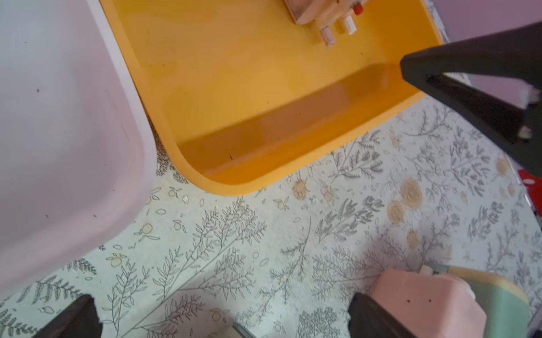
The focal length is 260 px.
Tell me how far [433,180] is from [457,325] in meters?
0.181

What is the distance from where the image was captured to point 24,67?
18.1 centimetres

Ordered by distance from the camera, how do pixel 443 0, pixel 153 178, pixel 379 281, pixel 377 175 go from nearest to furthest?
pixel 153 178
pixel 379 281
pixel 377 175
pixel 443 0

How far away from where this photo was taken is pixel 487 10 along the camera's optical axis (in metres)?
0.499

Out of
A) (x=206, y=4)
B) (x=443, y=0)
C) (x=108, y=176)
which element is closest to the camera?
(x=108, y=176)

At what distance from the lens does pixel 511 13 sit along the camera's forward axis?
19.01 inches

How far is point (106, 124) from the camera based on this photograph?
0.207 m

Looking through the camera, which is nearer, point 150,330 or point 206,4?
point 150,330

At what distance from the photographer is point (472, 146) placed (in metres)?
0.449

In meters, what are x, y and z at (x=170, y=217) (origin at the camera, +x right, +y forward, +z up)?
(-0.090, 0.225, -0.041)

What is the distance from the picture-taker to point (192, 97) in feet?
0.810

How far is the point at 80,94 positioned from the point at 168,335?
20.3 cm

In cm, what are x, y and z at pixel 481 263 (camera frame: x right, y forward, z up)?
(27.7, 41.5, -11.6)

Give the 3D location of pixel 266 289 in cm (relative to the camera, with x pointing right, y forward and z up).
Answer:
(-0.7, 26.0, -10.7)

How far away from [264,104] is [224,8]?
0.109 metres

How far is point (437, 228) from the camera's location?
0.385 metres

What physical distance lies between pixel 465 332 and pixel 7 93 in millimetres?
426

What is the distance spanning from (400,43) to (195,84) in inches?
10.64

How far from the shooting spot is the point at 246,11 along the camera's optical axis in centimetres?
29.0

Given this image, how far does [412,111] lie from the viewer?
39.8cm

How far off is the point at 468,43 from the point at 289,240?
0.200m

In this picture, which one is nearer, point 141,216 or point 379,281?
point 141,216

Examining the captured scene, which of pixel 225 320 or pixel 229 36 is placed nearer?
pixel 225 320
